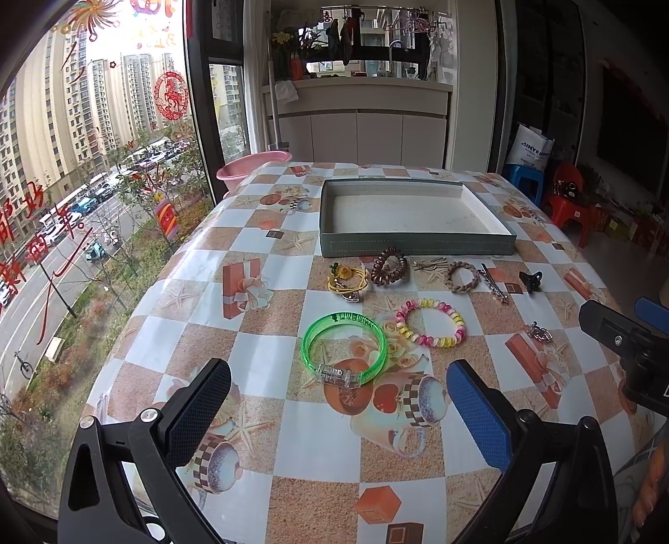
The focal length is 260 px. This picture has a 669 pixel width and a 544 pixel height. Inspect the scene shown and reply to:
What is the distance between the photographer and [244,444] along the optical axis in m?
0.167

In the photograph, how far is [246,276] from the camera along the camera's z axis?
31.3cm

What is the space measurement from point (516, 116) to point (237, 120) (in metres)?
1.890

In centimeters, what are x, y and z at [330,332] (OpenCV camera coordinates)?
(-0.7, 4.5, 25.2)

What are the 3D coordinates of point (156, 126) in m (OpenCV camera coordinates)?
(-0.741, -0.653, 0.707)

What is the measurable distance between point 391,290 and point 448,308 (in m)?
0.068

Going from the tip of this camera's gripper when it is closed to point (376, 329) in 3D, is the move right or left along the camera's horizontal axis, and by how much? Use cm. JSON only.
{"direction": "right", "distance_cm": 3.7}

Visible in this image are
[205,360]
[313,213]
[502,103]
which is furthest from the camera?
[502,103]

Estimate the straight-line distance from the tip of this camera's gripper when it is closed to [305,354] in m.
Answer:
0.097

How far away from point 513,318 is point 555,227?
1.135ft

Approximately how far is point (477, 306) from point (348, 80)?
1.543m

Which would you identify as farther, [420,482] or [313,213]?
[313,213]

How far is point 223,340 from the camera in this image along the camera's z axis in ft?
0.787

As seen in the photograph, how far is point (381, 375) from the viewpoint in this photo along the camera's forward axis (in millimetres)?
213

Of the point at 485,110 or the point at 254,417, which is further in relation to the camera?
the point at 485,110

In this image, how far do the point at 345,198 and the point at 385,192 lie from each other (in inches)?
3.26

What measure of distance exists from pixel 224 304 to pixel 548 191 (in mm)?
2203

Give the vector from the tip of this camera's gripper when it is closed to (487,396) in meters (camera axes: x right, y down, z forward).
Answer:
(0.053, 0.004, -0.056)

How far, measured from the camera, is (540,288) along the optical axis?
0.913 feet

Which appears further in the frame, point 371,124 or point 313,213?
point 371,124

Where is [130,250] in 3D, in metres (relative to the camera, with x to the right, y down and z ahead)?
(-0.778, -0.136, 0.733)

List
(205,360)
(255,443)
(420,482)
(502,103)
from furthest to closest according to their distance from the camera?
(502,103), (205,360), (255,443), (420,482)

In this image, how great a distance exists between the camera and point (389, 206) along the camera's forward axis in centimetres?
44.5

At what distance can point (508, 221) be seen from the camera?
416 millimetres

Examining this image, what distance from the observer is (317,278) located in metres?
0.312

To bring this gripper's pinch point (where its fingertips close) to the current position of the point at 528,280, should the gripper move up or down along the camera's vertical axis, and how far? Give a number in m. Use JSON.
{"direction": "up", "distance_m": 0.042}

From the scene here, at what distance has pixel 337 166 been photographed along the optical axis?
65.2 centimetres
